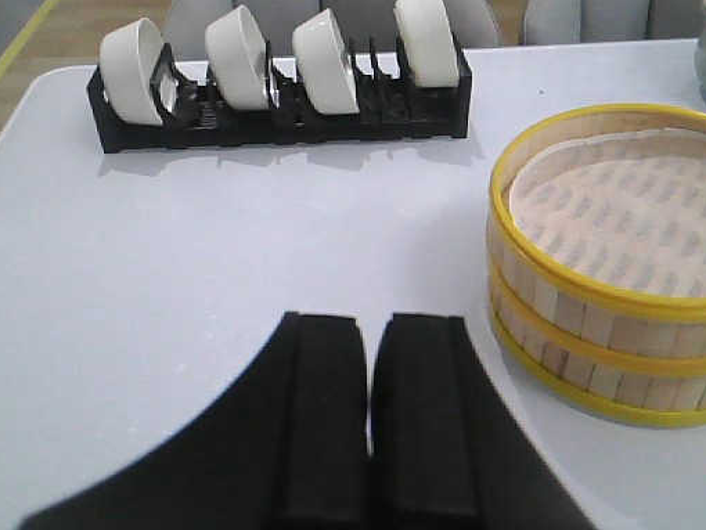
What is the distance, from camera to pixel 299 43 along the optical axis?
0.694 meters

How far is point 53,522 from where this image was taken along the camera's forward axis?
0.219ft

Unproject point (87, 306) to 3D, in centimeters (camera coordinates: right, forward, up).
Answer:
(-21.6, 56.8, -3.3)

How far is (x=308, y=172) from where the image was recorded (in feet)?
2.319

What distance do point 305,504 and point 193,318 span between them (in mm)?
494

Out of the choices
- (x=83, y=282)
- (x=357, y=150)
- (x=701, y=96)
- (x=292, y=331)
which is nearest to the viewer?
(x=292, y=331)

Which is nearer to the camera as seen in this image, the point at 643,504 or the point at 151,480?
the point at 151,480

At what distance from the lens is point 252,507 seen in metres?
0.071

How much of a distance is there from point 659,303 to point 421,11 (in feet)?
1.370

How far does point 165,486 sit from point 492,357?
46.5cm

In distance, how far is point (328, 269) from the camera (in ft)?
1.961

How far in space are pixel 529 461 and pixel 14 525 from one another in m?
0.437

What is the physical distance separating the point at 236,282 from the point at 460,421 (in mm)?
509

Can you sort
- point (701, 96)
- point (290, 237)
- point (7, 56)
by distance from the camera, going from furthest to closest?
point (7, 56)
point (701, 96)
point (290, 237)

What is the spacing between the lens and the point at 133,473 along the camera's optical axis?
0.075 meters

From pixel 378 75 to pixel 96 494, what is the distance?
30.42 inches

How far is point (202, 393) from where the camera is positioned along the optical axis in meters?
0.501

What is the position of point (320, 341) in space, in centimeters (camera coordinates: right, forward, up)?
(-0.5, 10.7, -1.2)

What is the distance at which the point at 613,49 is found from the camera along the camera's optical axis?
2.989 feet

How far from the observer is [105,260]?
610 millimetres

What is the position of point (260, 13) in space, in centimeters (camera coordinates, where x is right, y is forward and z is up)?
(-13.6, 98.0, 37.0)

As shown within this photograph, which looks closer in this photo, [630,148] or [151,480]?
[151,480]

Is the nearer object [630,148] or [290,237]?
[630,148]
